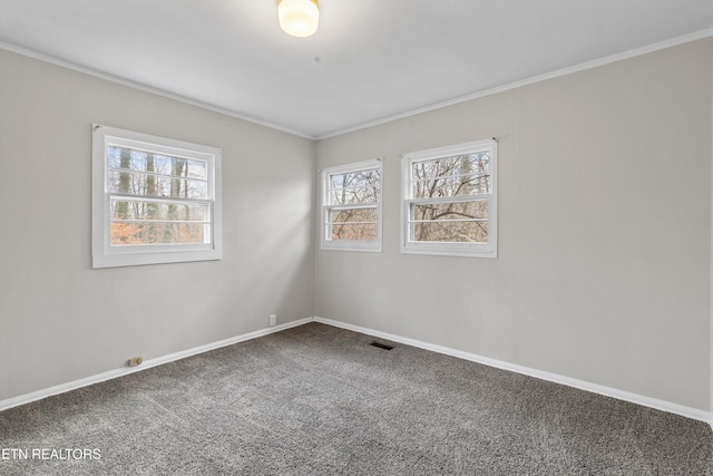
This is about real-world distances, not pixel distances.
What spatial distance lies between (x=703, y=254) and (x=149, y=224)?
4.34 metres

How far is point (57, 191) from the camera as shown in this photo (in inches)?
106

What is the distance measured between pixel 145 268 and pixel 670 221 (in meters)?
4.21

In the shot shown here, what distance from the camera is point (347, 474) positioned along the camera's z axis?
183 centimetres

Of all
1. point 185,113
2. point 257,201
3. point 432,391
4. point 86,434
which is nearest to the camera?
point 86,434

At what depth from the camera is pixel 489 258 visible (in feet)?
10.8

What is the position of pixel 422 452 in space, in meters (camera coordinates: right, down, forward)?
(0.38, 1.23, 2.02)

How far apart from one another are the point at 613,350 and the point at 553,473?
1299 millimetres

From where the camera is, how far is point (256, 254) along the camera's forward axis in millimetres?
4129

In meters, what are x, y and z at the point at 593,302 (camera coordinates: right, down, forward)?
(1.86, 0.51, 2.75)

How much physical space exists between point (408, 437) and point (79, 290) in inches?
108

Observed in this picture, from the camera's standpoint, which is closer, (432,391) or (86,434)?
(86,434)

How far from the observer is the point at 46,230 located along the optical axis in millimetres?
2641

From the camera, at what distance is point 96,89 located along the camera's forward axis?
2.89m

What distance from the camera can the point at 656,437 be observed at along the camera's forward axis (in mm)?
2143

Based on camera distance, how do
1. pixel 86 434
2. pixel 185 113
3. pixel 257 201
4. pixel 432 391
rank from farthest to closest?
pixel 257 201
pixel 185 113
pixel 432 391
pixel 86 434

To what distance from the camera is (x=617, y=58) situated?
8.59 ft

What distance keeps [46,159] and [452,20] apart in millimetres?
3071

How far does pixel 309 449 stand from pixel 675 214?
2.87 meters

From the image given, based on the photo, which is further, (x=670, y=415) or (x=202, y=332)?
(x=202, y=332)

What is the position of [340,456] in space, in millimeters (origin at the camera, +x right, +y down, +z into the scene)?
(-91, 1233, 1980)

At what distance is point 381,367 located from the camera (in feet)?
10.7

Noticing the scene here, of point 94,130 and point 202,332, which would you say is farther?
point 202,332
